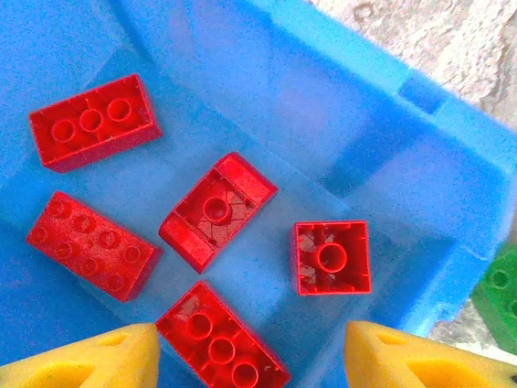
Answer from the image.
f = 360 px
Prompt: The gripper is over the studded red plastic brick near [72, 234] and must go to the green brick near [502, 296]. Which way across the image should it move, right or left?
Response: right

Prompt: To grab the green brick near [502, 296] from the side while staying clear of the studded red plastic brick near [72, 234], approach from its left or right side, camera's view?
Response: right

